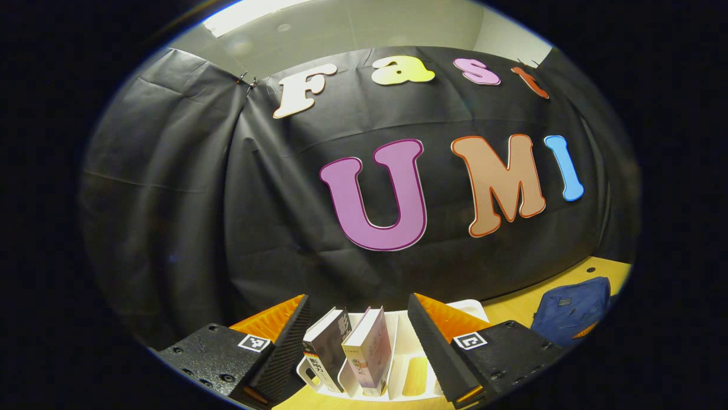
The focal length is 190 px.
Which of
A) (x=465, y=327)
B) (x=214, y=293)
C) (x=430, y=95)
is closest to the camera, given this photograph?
(x=465, y=327)

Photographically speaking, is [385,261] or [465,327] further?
[385,261]

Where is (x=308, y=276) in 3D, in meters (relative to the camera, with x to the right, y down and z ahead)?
(-0.186, 0.274, 0.580)

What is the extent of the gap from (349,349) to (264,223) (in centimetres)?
50.3

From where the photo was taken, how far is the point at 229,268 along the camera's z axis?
47.8 cm

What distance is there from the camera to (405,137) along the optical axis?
50.4 centimetres

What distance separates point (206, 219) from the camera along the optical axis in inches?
16.96

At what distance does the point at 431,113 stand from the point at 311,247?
0.61m

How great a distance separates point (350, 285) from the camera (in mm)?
569

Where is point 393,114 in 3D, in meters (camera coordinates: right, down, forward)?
(0.091, -0.313, 0.517)

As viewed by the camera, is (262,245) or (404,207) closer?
(404,207)

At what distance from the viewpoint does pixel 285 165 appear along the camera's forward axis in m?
0.58

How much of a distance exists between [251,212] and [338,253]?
0.33 metres

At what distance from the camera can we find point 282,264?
0.56 meters

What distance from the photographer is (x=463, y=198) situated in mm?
467

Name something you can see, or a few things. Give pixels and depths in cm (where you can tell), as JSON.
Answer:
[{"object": "yellow wooden table", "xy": [516, 308]}, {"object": "white bookshelf", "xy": [413, 352], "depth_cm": 31.0}, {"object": "pale pinkish book", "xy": [368, 348], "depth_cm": 22.6}, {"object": "blue schoolbag", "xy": [569, 318]}, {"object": "dark-covered book", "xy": [326, 348]}]

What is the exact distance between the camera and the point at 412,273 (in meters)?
0.51

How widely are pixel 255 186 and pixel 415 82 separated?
68.1 cm
